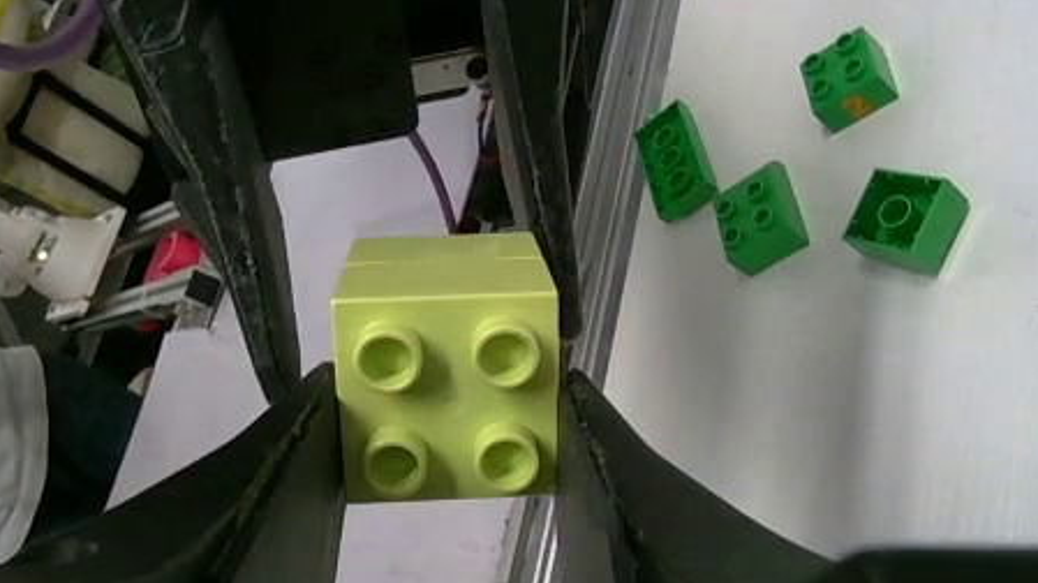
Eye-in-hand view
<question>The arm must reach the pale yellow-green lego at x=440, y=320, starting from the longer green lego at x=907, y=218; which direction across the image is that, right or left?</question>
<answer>Left</answer>
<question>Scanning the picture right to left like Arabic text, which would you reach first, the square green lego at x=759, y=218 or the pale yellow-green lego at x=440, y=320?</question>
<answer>The square green lego</answer>
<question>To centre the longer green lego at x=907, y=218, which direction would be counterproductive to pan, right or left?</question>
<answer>Left</answer>
